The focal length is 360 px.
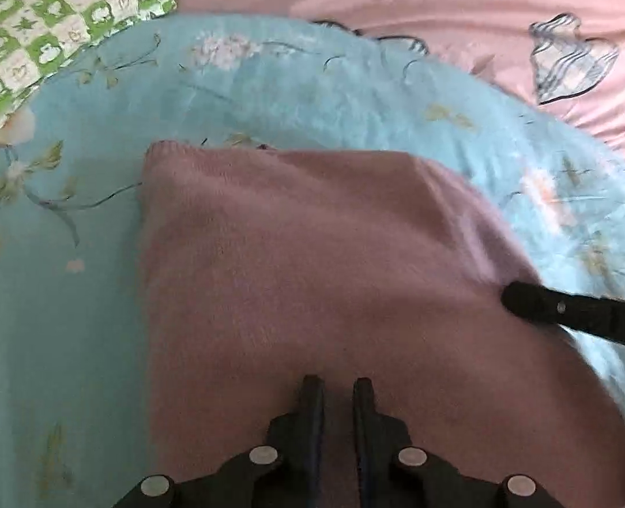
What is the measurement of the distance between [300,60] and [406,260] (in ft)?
0.899

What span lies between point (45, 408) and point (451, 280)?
216 mm

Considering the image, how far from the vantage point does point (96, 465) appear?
0.118m

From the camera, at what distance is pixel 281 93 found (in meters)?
0.303

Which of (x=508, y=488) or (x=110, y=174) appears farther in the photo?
(x=110, y=174)

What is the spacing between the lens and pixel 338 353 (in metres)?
0.133

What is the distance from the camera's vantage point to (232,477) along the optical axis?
0.067 metres

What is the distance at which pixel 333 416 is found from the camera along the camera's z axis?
11.6cm

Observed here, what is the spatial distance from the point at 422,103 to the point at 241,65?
19.2 cm

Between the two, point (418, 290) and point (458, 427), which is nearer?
point (458, 427)

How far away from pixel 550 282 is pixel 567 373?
172 mm

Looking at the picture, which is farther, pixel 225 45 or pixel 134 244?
pixel 225 45

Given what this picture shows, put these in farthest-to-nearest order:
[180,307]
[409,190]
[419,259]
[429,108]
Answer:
[429,108], [409,190], [419,259], [180,307]

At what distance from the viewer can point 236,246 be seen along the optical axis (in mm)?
157

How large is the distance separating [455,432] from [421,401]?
19 millimetres

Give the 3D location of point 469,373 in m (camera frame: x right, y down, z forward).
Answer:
(0.066, 0.049, 0.131)

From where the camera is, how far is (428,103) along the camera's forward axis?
0.348m

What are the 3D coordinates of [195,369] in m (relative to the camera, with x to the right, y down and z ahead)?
(-0.044, 0.042, 0.121)

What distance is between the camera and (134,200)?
0.704 feet

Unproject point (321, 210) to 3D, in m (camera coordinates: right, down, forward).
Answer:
(0.005, -0.024, 0.189)

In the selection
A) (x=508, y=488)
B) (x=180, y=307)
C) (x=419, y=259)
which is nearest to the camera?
(x=508, y=488)

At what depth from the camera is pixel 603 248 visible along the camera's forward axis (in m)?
0.327

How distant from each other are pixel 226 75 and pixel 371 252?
0.246 metres
